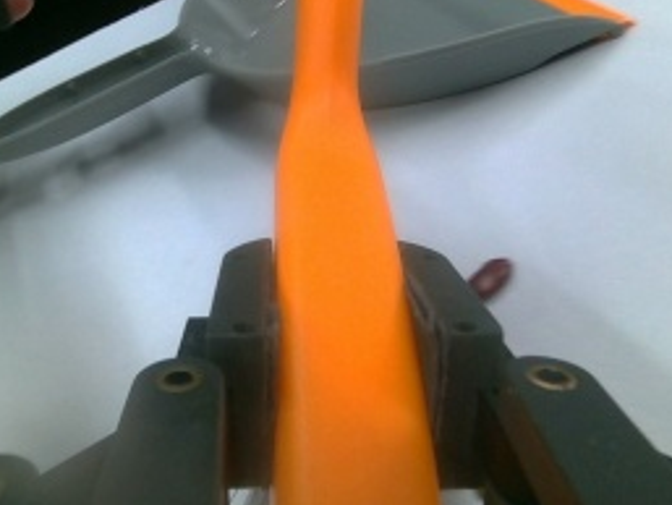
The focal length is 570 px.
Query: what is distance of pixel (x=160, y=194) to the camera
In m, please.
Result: About 0.232 meters.
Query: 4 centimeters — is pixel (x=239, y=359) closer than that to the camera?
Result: No.
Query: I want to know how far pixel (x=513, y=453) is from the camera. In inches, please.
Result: About 2.7 inches.
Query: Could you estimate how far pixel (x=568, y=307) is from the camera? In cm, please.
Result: About 15.2 centimeters.
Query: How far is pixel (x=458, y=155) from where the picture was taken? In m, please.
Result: About 0.200 meters.
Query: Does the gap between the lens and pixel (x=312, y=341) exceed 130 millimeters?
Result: No.
